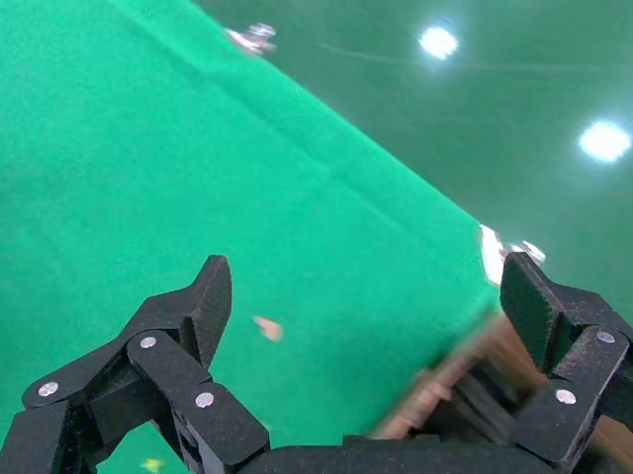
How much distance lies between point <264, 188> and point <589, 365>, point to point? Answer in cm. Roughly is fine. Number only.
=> 48
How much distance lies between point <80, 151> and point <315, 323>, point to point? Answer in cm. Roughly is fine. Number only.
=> 39
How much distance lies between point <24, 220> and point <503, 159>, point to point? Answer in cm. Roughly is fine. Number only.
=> 60
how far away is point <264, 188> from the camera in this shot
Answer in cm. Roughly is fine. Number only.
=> 54
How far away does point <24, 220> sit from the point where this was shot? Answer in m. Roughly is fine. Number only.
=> 0.56
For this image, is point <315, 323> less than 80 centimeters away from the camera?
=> Yes.
